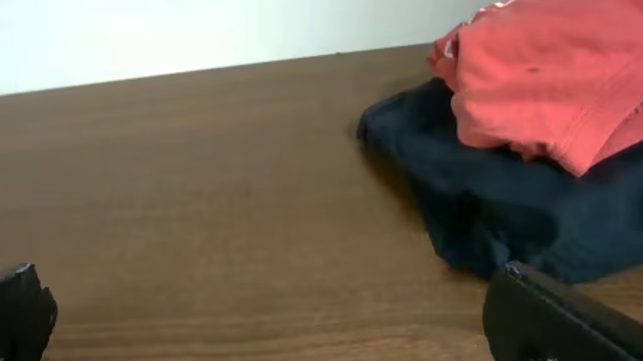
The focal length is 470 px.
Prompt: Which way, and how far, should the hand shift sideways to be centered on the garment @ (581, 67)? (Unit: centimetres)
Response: 19.3 cm to the right

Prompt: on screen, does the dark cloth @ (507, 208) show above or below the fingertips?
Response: above

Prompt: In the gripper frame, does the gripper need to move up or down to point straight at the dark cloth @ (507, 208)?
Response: down

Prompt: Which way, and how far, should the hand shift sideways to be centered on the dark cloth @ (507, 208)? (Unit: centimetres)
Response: 13.8 cm to the right

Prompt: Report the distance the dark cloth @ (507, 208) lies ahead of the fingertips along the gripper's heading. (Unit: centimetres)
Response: 16.3 cm

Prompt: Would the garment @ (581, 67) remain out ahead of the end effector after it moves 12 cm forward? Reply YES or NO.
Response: YES

